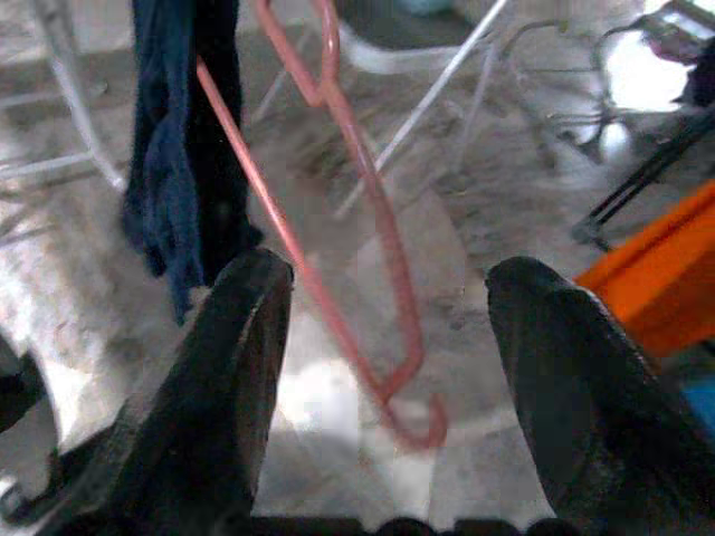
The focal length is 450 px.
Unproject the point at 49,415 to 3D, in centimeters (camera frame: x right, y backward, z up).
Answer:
(-33.6, -48.9, -16.8)

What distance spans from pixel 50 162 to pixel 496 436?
3.265 ft

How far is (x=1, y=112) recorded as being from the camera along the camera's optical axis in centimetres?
108.7

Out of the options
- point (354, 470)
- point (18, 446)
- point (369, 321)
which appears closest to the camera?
point (18, 446)

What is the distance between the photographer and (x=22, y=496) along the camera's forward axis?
23.89 inches

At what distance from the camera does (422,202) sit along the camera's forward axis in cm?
118.8

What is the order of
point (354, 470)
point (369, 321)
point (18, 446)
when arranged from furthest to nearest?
point (369, 321) > point (354, 470) > point (18, 446)

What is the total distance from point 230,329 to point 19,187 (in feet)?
3.820

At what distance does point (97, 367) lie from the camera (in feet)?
2.597

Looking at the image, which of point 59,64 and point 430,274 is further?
point 430,274

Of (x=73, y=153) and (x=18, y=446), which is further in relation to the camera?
(x=73, y=153)

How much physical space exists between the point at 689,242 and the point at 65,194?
3.720 feet

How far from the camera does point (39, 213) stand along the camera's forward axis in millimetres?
944

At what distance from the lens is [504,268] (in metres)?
0.099

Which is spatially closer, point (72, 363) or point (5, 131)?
point (72, 363)

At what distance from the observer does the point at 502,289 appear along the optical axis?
96mm

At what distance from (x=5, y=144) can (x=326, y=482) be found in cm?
103.0

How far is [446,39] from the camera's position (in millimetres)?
889

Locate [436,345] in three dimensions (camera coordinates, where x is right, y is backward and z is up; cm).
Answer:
(16.4, -94.3, -17.5)

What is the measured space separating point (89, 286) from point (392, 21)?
2.570ft

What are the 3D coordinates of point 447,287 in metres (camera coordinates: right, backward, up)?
(0.205, -1.036, -0.059)

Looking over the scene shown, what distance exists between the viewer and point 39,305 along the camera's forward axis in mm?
836

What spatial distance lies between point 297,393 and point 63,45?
0.747m
